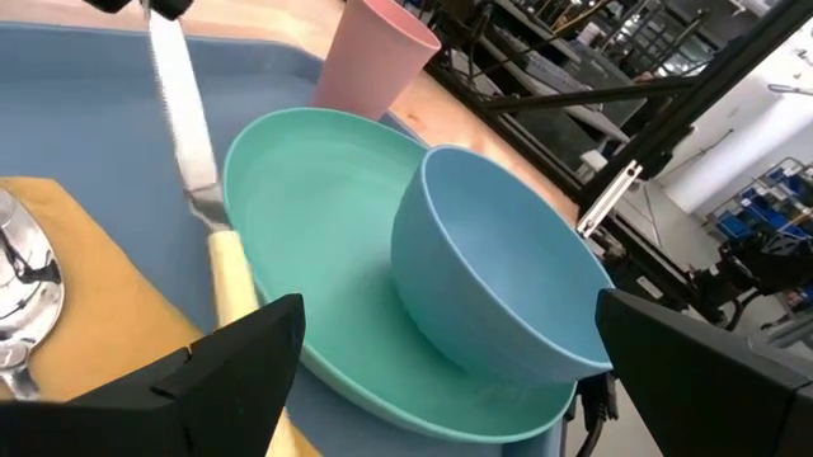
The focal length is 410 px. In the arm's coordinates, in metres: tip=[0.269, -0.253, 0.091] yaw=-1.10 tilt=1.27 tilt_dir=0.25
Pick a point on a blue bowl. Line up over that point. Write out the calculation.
Blue bowl: at (494, 274)
Where the gripper would land: (293, 431)
Offset right in the image: about 0.115 m
Offset up in the image: about 0.132 m
Image right, in the arm's axes = (cos(yaw), sin(yaw)) = (cos(-1.10), sin(-1.10)) = (0.454, -0.891)
Image up, in the arm's axes = (-sin(yaw), cos(yaw)) = (0.891, 0.454)
Move = offset right * image right + offset up * image up = 0.115 * (0.454, -0.891) + 0.132 * (0.891, 0.454) = (0.170, -0.043) m
Target = tip + move = (0.269, -0.253) + (0.170, -0.043) = (0.439, -0.296) m
Distance to move = sqrt(0.170^2 + (-0.043)^2) = 0.175 m
Lined up before the move (within 0.02 m)? 0.175 >= 0.02, so no
